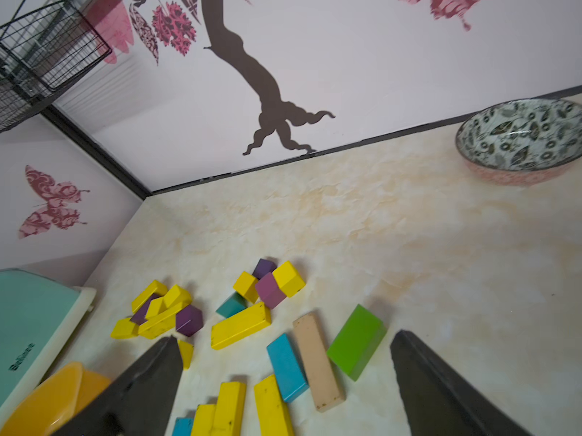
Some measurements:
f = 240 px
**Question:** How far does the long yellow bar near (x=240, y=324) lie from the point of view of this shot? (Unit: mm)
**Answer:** 347mm

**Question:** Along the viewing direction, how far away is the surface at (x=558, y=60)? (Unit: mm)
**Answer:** 363mm

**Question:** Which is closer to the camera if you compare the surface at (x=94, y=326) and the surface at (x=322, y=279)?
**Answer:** the surface at (x=322, y=279)

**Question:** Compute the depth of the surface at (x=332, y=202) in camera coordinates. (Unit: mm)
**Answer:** 428mm

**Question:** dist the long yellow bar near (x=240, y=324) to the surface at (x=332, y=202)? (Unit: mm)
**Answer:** 232mm

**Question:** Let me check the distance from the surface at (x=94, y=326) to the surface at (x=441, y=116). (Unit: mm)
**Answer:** 800mm

